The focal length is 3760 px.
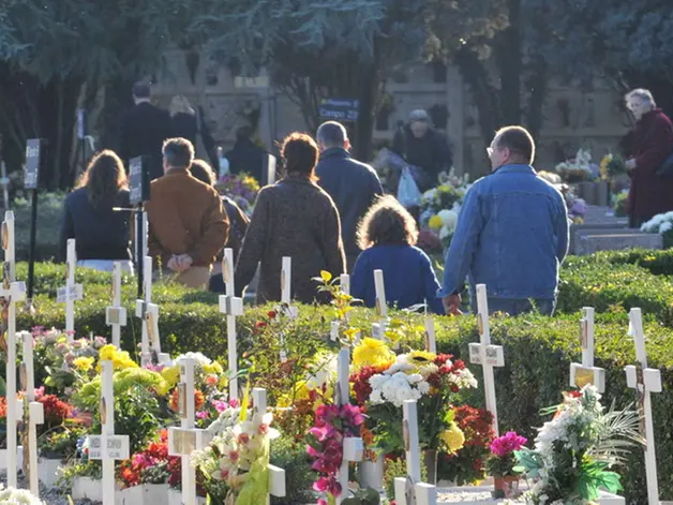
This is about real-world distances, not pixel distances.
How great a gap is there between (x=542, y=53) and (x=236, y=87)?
886 cm

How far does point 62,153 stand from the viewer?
61.1 meters

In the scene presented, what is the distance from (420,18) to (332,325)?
45.3 meters

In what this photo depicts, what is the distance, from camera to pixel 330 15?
5855 centimetres

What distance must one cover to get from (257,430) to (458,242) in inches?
274

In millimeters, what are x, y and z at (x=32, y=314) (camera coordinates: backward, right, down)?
(-22312, -1800, 368)

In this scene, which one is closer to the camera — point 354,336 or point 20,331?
point 354,336

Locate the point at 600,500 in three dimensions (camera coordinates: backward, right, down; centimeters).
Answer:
(-1275, 90, 84)

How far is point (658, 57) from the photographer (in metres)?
67.5

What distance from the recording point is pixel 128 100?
60.1 metres

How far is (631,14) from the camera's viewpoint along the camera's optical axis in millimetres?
68612

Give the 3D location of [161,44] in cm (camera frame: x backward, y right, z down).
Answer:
(-5846, -272, -323)

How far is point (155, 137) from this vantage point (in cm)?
3471

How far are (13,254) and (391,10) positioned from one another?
45.2m

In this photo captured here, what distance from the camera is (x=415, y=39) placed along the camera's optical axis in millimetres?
60586

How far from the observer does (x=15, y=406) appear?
15792 mm

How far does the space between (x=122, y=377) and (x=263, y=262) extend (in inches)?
200

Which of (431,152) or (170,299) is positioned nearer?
(170,299)

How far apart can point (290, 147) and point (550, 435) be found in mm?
9629

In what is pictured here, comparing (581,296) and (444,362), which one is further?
(581,296)

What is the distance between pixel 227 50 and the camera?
190ft

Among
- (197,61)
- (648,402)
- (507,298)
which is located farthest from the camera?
(197,61)

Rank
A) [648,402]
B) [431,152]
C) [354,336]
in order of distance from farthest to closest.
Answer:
1. [431,152]
2. [354,336]
3. [648,402]
